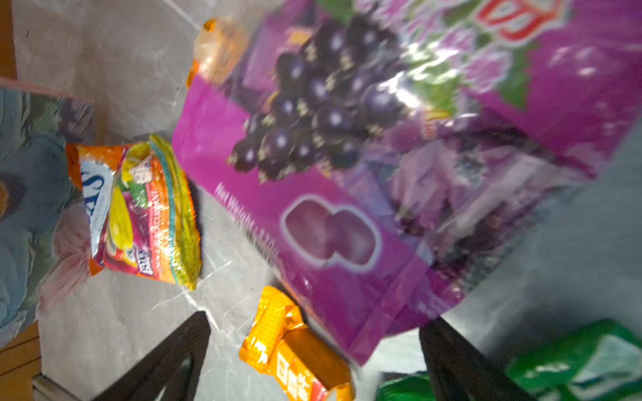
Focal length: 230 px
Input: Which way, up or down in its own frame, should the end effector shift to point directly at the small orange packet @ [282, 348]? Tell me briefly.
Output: Go down.
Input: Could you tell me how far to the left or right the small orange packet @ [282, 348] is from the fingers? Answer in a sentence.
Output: With respect to the gripper tips, the lateral displacement of the small orange packet @ [282, 348] is 2.2 centimeters left.
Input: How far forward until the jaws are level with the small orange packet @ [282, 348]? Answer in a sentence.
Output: Moving straight along its axis, the tool tip reaches the level of the small orange packet @ [282, 348] after 2.9 centimeters.
